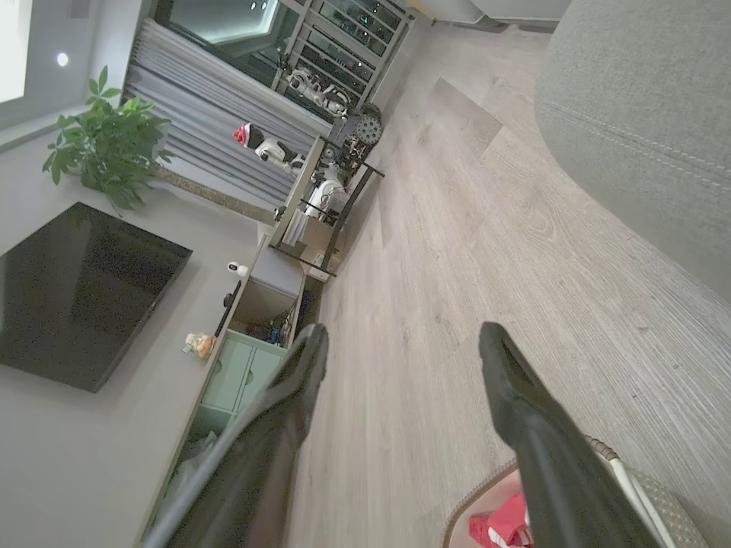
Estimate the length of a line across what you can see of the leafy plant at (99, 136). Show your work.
Actual span ≈ 86.6 cm
Endpoints: (64, 115), (153, 170)
Span in pixels = sqrt((153 - 64)^2 + (170 - 115)^2) = 105 px
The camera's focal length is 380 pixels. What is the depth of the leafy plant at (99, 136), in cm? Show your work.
Distance = focal length * actual span / span in pixels = 380 * 86.6 / 105 = 313.4 cm
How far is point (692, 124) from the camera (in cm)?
22.1
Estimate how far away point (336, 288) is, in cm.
232.3
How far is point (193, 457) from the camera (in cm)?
149.6
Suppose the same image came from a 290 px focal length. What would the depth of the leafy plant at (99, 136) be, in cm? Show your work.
Distance = focal length * actual span / span in pixels = 290 * 86.6 / 105 = 239.2 cm
